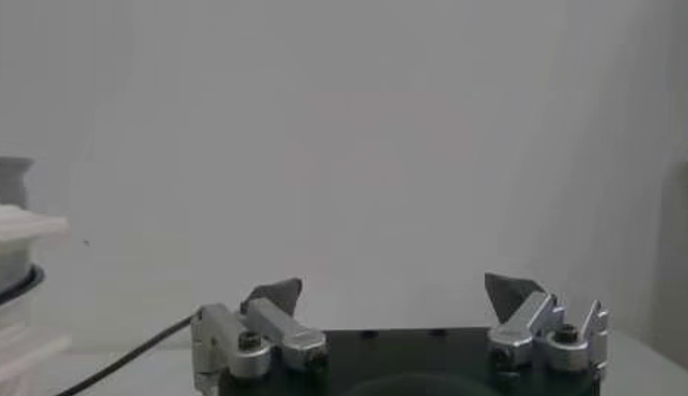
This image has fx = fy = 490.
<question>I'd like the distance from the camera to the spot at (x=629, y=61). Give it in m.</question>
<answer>0.553 meters</answer>
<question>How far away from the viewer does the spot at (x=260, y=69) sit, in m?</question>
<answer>0.554 meters</answer>
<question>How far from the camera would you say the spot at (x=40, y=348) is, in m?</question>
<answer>0.239 meters</answer>
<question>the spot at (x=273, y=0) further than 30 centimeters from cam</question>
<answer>yep</answer>
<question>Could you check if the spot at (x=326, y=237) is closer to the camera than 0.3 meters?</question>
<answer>nope</answer>
